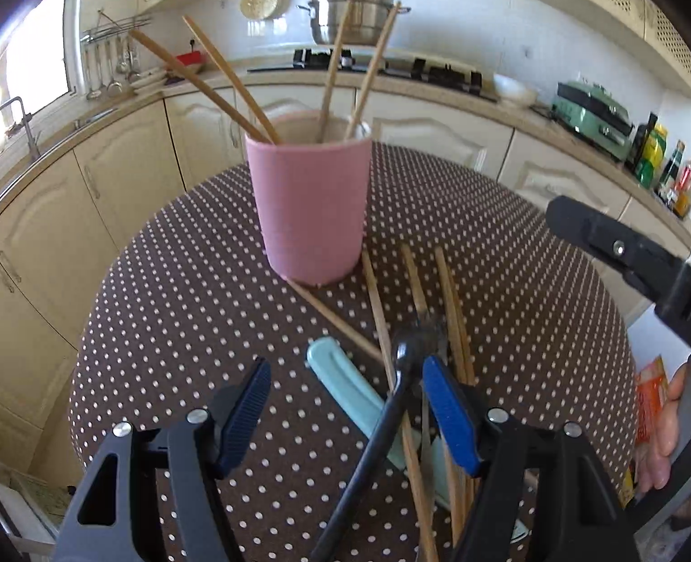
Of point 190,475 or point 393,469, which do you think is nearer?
point 190,475

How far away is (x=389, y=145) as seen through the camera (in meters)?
0.419

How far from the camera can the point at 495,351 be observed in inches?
7.29

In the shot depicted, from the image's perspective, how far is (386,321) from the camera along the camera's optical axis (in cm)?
19.9

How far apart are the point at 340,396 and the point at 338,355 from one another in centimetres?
2.7

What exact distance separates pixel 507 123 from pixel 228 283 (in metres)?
0.672

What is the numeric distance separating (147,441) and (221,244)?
8.35 inches

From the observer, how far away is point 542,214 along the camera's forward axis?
1.061ft

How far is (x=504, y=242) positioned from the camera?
27.1 cm

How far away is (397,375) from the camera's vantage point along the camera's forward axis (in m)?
0.155

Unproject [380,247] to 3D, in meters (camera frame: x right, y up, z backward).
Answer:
(0.032, 0.030, -0.250)

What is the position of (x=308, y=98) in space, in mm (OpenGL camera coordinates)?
(-102, 506, -645)

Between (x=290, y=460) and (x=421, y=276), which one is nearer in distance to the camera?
(x=290, y=460)

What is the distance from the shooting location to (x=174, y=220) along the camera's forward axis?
27.1 centimetres

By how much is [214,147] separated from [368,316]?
3.283 ft

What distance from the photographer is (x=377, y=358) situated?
176mm

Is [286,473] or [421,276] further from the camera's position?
[421,276]

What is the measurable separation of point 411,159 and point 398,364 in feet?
1.094

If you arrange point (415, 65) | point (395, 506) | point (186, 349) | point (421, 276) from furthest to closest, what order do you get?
point (415, 65) → point (421, 276) → point (186, 349) → point (395, 506)

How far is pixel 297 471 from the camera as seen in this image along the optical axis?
0.422 ft

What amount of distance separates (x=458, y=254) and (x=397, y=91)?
52.9 cm

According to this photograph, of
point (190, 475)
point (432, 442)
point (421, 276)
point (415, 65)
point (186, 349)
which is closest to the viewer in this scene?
point (190, 475)

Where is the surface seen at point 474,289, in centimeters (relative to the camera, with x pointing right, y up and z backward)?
(11.4, -0.7, -22.8)
